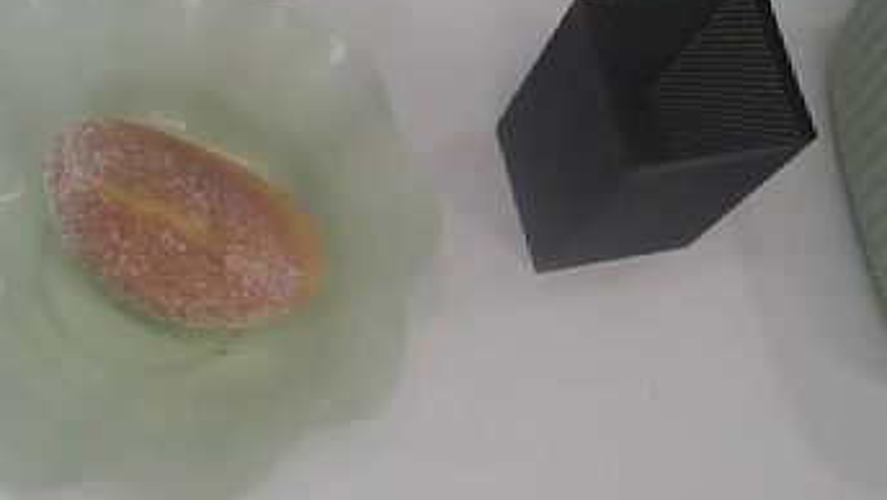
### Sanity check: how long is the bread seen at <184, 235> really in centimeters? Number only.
11.3

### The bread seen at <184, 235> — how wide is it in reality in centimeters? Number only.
6.4

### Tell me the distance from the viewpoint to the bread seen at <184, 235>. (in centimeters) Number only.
46.6

